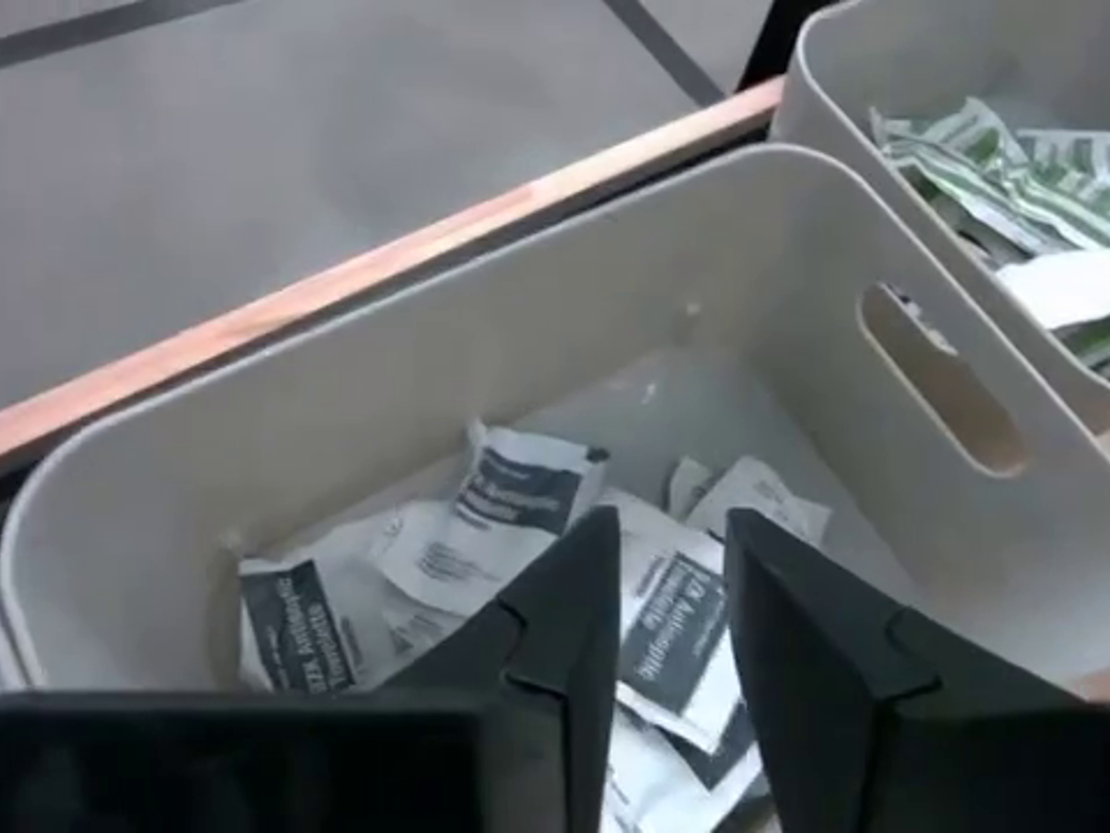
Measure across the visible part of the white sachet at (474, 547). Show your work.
Real size ≈ 5.6 cm
Edge pixels: (435, 607), (549, 438)
Apparent size = √((549 − 435)² + (607 − 438)²) = 204 px
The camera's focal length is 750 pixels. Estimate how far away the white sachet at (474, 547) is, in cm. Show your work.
Depth = focal length × real size ÷ apparent size = 750 × 5.6 ÷ 204 = 20.6 cm
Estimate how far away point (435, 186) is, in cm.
134.0
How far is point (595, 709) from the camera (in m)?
0.072
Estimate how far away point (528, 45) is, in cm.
154.9
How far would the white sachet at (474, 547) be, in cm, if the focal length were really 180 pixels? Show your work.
Depth = focal length × real size ÷ apparent size = 180 × 5.6 ÷ 204 = 4.9 cm
